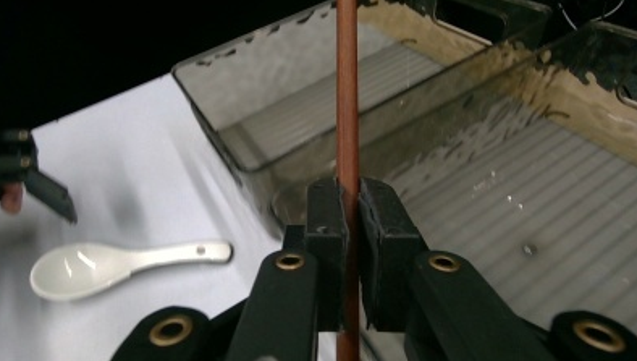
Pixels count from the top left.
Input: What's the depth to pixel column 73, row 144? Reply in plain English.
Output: 36cm or so.
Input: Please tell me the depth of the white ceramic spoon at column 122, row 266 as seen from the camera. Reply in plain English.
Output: 24cm from the camera.
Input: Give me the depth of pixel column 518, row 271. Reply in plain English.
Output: I'd say 21cm.
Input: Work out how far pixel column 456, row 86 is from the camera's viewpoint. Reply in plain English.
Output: Estimated at 25cm.
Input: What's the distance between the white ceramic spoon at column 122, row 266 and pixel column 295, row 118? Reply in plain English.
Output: Around 19cm, point to point.
